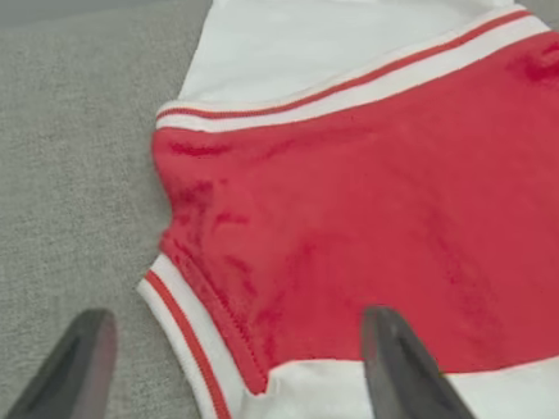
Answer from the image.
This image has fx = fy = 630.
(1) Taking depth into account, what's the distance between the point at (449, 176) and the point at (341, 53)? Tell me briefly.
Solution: Roughly 79 millimetres in a straight line.
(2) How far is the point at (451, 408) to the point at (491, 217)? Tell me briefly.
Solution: Around 148 millimetres, point to point.
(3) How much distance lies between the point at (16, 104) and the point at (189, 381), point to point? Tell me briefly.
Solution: Roughly 150 millimetres.
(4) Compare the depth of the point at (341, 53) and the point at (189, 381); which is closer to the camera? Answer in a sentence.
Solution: That would be the point at (189, 381).
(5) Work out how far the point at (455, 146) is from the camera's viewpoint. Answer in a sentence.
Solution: It's roughly 239 millimetres from the lens.
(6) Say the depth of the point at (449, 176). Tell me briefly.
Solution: 230 millimetres.
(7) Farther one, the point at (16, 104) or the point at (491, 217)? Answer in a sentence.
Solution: The point at (16, 104) is the more distant one.
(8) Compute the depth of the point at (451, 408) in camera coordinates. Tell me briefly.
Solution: Looks like 82 millimetres.
